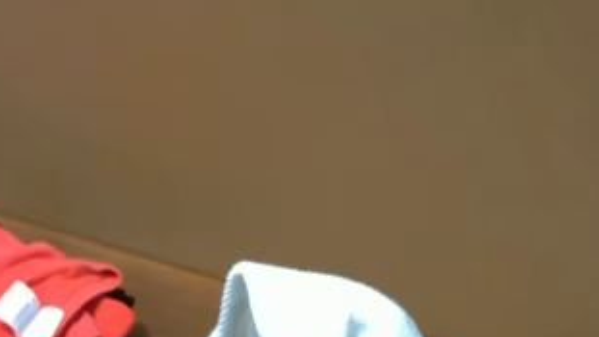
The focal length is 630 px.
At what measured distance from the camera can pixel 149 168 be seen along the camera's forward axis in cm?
70.8

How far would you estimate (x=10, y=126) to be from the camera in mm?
700

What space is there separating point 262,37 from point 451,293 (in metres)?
0.397

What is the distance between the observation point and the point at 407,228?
0.704 meters

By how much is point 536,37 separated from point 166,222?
465mm

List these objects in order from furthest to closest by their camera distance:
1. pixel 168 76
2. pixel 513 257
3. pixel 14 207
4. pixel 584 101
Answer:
pixel 14 207, pixel 513 257, pixel 168 76, pixel 584 101

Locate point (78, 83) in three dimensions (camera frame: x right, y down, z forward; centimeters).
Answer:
(-22.4, -8.7, 64.8)

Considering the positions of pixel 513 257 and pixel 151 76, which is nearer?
pixel 151 76

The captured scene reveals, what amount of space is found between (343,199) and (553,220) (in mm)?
230

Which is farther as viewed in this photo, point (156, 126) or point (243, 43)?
point (156, 126)

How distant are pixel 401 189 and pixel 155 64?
11.19 inches

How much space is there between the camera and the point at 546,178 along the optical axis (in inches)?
24.71

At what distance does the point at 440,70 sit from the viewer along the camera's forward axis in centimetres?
56.6

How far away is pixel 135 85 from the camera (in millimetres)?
638

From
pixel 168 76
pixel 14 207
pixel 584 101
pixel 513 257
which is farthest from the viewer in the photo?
pixel 14 207

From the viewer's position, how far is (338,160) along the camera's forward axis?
0.658 metres

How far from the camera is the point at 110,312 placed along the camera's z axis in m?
0.589

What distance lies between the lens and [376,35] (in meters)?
0.556

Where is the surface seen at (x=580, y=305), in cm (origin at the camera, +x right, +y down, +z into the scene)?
(34.3, 16.7, 74.4)

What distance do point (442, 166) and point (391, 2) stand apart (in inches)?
7.48

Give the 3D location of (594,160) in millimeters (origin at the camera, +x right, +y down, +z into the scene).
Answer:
(293, -8, 602)

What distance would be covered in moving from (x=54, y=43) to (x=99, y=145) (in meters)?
0.125

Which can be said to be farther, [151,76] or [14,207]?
[14,207]
